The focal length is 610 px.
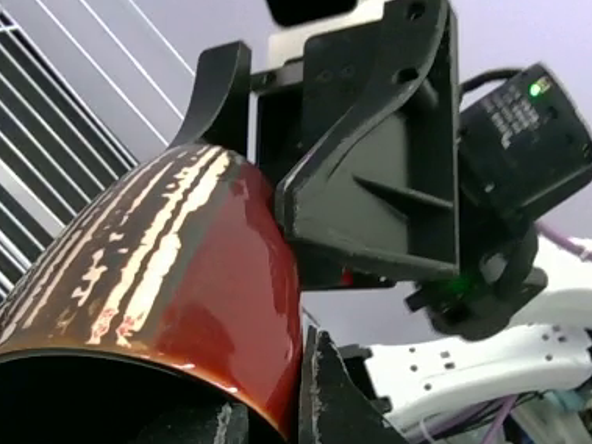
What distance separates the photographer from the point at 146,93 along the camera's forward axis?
24.84 inches

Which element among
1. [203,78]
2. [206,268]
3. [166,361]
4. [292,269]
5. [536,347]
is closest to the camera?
[166,361]

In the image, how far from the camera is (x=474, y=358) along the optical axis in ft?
1.597

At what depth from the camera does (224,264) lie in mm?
120

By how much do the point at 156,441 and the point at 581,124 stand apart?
24.5cm

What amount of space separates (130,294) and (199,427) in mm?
27

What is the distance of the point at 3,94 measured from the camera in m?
0.514

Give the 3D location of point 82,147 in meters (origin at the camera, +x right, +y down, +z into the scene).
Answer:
(-0.193, -0.066, 0.561)

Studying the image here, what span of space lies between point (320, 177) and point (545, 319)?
12.33 inches

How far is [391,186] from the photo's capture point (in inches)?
7.26

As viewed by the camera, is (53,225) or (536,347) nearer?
(53,225)

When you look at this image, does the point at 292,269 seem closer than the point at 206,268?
No

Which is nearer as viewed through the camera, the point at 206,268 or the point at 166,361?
the point at 166,361

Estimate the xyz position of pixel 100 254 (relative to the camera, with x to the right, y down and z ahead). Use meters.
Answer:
(-0.037, 0.006, 0.115)

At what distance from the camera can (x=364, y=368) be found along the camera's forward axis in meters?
0.480

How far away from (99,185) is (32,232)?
0.116m

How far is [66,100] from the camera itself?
1.933ft

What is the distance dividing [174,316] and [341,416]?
0.033 m

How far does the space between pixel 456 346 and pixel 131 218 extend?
415 millimetres

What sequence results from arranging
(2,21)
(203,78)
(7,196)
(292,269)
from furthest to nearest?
(2,21), (7,196), (203,78), (292,269)

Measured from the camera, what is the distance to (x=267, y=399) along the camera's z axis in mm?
103

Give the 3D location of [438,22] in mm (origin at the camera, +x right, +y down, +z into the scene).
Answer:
(47, -65, 204)

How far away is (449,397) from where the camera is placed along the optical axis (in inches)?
19.11
